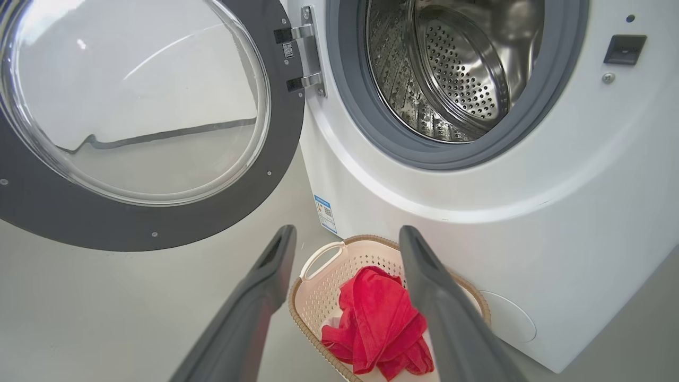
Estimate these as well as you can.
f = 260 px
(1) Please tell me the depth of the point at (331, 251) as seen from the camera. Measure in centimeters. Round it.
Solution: 62cm
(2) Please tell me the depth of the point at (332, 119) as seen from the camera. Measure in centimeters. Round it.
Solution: 51cm
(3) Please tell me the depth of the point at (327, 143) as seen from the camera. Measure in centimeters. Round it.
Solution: 53cm
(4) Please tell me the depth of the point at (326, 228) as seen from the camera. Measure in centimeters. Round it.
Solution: 74cm
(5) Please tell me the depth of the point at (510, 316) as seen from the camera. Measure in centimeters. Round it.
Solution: 38cm
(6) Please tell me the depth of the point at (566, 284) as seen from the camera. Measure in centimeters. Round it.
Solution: 30cm
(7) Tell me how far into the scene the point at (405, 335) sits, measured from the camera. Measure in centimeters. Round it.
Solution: 38cm
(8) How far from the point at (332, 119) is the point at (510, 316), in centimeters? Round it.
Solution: 44cm
